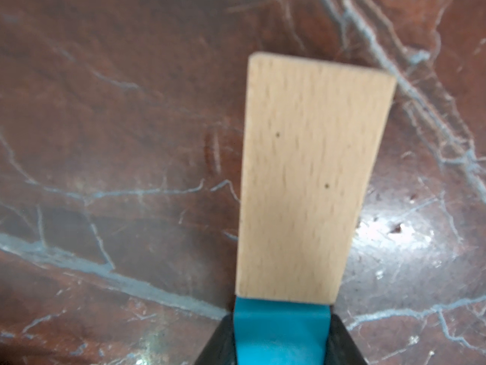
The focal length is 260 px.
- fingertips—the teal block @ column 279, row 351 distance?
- About 0.5 inches straight-line.
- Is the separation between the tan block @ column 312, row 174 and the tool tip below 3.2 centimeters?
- No
